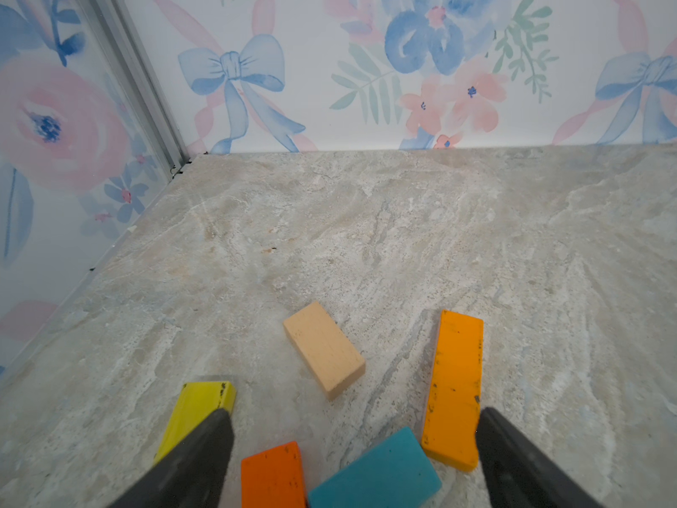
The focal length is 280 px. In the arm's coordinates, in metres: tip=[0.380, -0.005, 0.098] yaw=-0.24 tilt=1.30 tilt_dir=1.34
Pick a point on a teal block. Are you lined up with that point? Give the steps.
Teal block: at (375, 477)
Where the gripper would land if lowered vertically: (364, 472)
Error right in the image ≈ 0.006 m
Error up in the image ≈ -0.002 m
Image right, in the arm's axes = (cos(yaw), sin(yaw)) = (cos(-0.24), sin(-0.24)) = (0.971, -0.238)
Image up, in the arm's axes = (-sin(yaw), cos(yaw)) = (0.238, 0.971)
Move = error right × image right + error up × image up = 0.006 × (0.971, -0.238) + (-0.002) × (0.238, 0.971) = (0.005, -0.003) m
Target = tip + move = (0.380, -0.005) + (0.005, -0.003) = (0.385, -0.008) m
Length of the move = √(0.005² + (-0.003)²) = 0.006 m
Lined up (within 0.02 m)? 0.006 < 0.02, so yes
